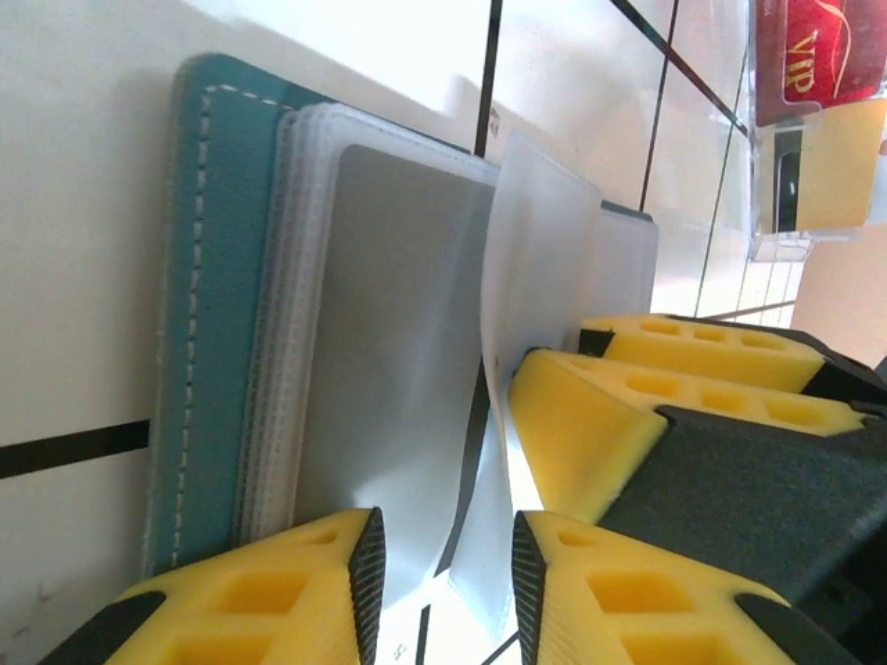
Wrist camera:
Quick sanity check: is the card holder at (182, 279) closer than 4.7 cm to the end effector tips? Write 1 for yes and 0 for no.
0
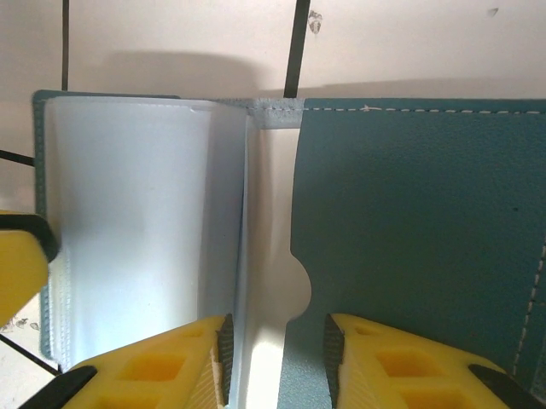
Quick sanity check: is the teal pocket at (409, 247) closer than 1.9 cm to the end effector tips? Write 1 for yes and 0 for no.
0
